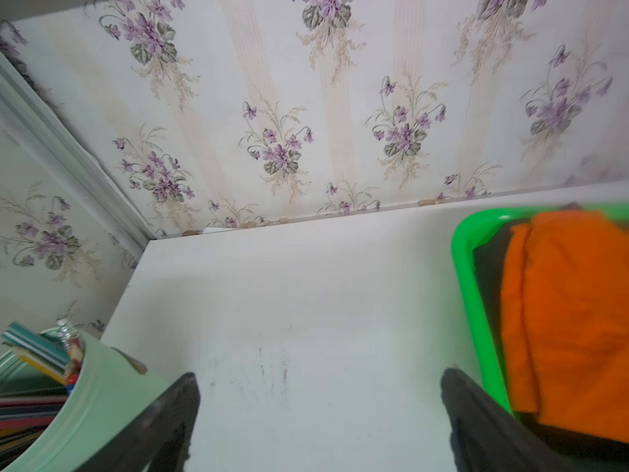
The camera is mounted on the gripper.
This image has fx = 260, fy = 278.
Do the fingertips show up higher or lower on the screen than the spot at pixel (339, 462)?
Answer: higher
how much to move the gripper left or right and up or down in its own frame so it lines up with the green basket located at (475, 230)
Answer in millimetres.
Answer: right 183 mm, then down 53 mm
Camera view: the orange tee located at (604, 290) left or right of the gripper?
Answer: right
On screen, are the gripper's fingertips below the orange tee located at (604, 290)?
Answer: yes
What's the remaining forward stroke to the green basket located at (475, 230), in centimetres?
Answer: 22.2 cm
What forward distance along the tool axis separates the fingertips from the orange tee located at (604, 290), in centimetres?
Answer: 15.5 cm
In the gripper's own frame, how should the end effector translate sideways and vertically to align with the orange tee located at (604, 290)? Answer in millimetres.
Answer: right 291 mm, then down 85 mm
